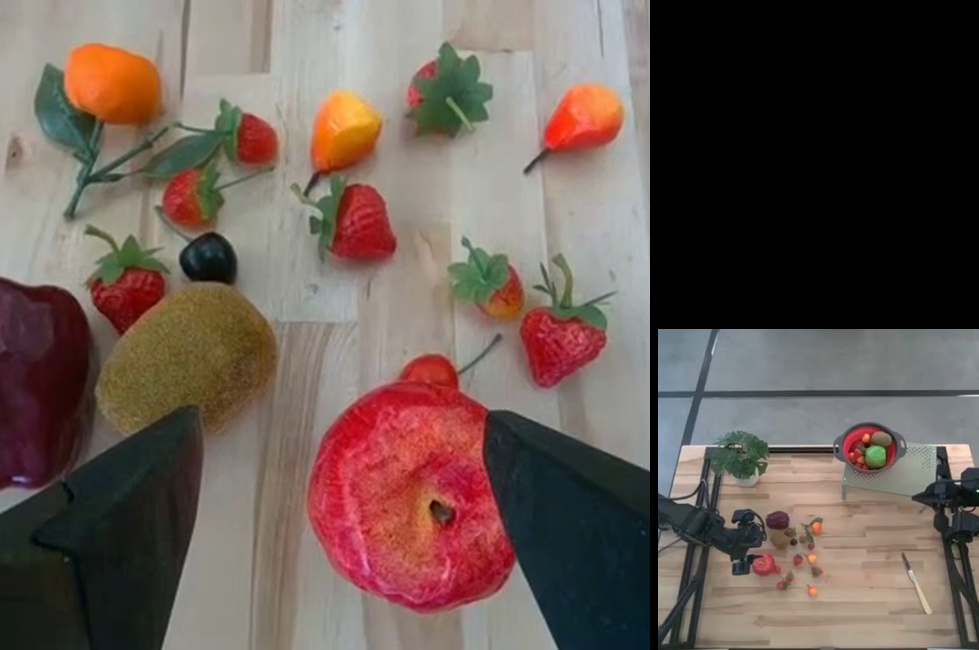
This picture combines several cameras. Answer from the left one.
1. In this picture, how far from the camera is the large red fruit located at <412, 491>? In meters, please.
approximately 0.186 meters
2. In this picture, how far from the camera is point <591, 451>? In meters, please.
approximately 0.088 meters
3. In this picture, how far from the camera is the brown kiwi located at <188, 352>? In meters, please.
approximately 0.210 meters
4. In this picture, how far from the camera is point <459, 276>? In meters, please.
approximately 0.259 meters
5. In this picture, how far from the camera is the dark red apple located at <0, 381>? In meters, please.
approximately 0.201 meters
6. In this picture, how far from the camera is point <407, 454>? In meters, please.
approximately 0.186 meters
